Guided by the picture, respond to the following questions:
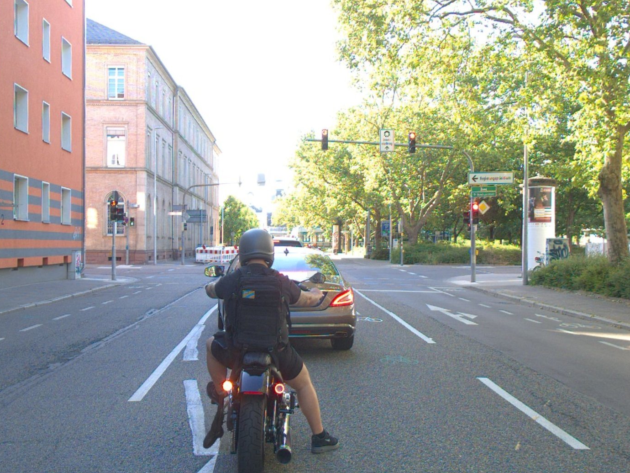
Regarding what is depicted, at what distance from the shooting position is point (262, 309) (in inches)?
190

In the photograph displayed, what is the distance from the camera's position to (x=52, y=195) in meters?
26.8

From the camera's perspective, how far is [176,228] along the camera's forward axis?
2372 inches

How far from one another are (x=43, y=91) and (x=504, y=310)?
17.4 metres

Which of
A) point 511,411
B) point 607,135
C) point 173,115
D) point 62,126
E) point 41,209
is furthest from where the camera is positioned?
point 173,115

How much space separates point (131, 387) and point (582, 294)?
1660cm

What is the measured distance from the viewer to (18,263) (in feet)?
77.3

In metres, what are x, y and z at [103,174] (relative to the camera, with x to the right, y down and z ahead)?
(-13.77, -3.82, 47.76)

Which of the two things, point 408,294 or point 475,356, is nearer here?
point 475,356

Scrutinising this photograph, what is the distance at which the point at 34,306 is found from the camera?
18.0m

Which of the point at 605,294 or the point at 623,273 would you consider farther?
the point at 605,294

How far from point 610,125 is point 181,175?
1844 inches

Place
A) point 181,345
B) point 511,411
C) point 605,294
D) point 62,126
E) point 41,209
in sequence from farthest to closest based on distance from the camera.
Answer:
point 62,126 → point 41,209 → point 605,294 → point 181,345 → point 511,411

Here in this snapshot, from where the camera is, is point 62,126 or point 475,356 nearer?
point 475,356

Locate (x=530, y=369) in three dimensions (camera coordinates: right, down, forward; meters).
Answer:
(2.71, 1.59, 9.33)

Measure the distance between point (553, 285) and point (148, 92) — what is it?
33676 mm

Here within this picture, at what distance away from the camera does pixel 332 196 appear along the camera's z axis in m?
75.5

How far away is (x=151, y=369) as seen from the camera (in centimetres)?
906

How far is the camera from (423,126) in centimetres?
4964

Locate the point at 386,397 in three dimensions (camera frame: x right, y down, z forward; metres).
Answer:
(0.72, 1.54, 7.44)

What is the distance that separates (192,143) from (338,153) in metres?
14.0

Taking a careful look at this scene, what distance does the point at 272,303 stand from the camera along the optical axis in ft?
15.7

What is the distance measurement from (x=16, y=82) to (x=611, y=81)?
57.0 feet
